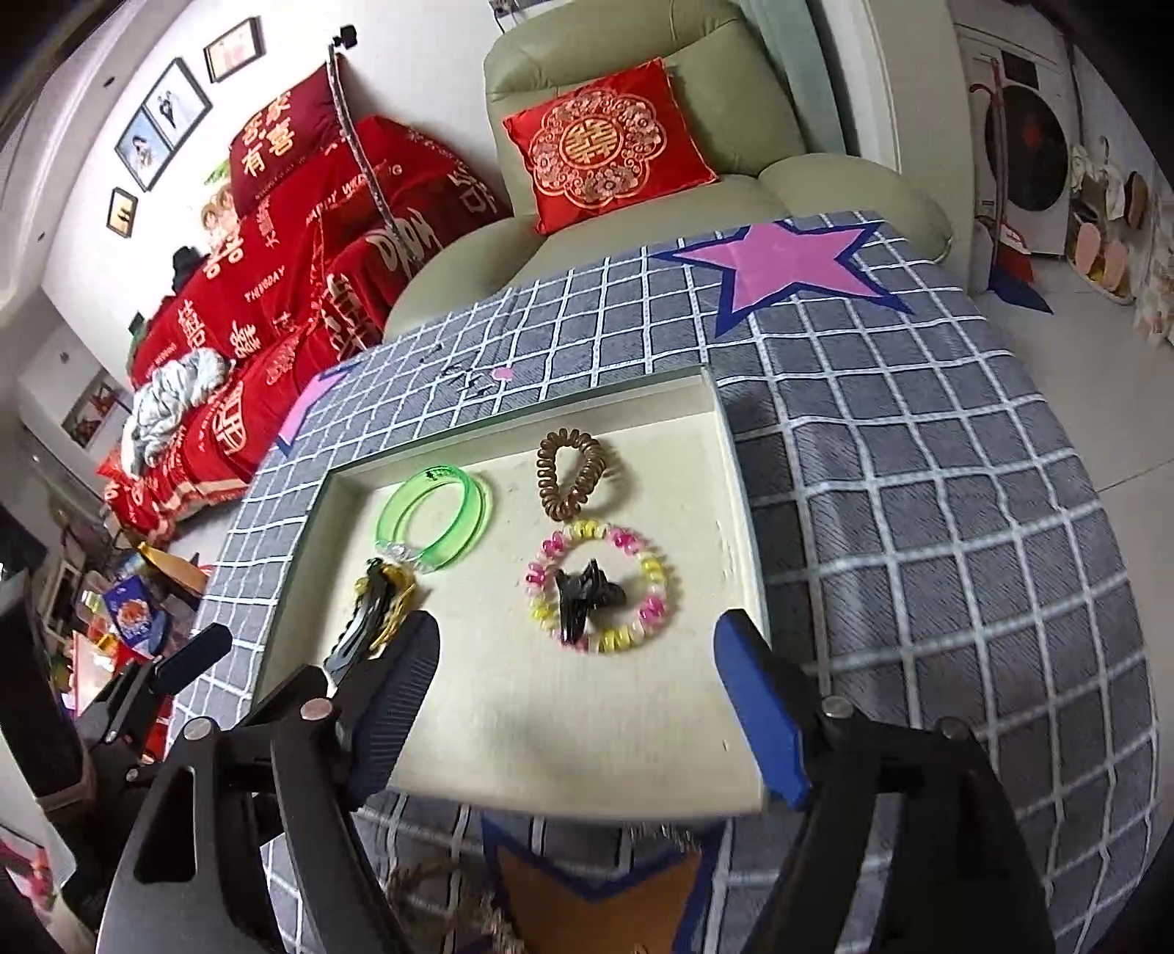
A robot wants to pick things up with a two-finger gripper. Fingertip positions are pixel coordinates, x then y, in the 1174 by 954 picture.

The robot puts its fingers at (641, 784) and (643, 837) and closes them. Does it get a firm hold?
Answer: Yes

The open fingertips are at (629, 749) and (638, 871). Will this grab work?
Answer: Yes

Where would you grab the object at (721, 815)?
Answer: [[599, 778], [601, 842]]

